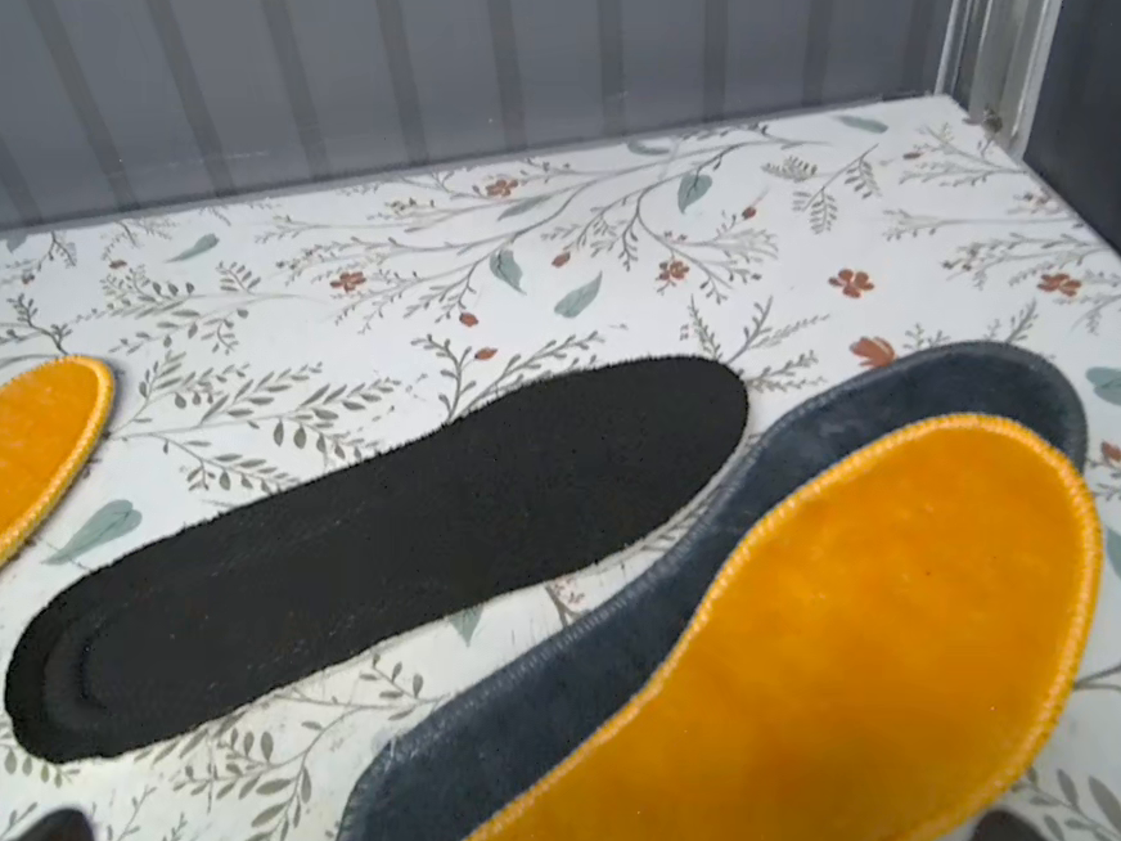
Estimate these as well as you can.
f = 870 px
After a vertical flip (top swapped with bottom), which half of the image would the plain black insole at x=383, y=544 be in, left or right? left
If this photo were flipped left-to-right, would the top orange insole at x=743, y=718 be to the right or left of the plain black insole at x=383, y=544? left
Sorting the plain black insole at x=383, y=544 and the fuzzy grey-blue insole at x=878, y=400 by pixel row counted from the top, smallest first, which ends up first in the list: the plain black insole at x=383, y=544 or the fuzzy grey-blue insole at x=878, y=400? the fuzzy grey-blue insole
